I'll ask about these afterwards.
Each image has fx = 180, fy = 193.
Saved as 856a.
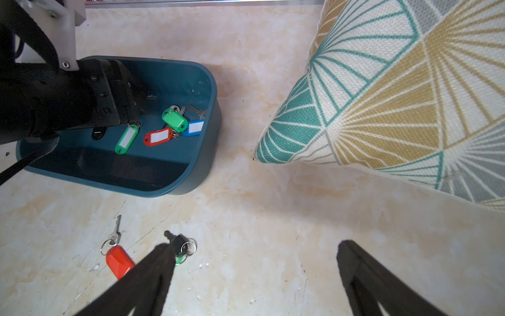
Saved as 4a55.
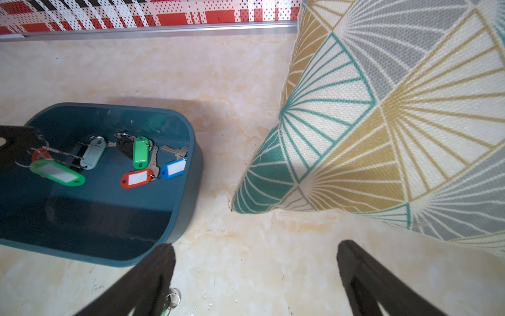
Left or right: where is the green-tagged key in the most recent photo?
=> left
